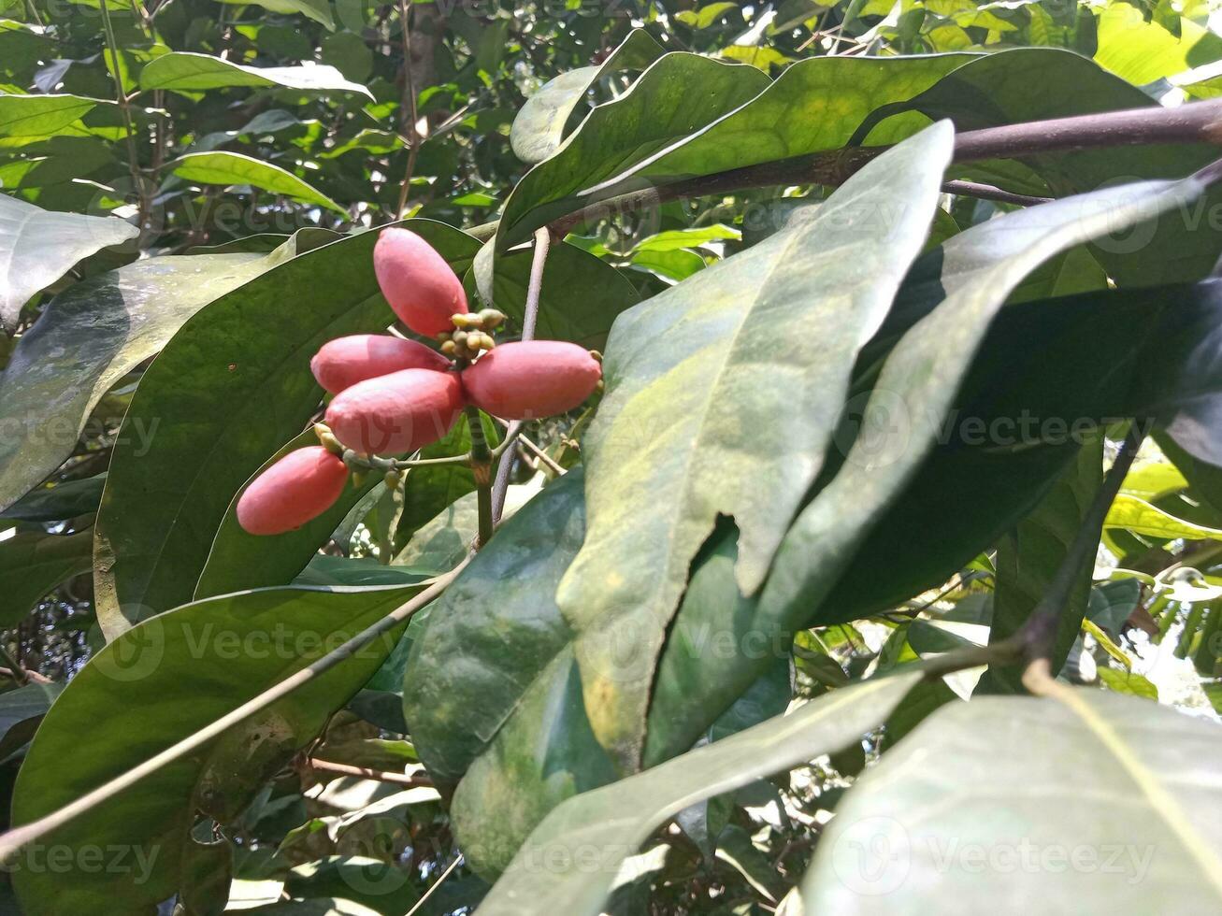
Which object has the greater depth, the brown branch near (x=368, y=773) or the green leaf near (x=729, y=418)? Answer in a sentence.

Of the brown branch near (x=368, y=773) and the green leaf near (x=729, y=418), the one with the larger depth is the brown branch.

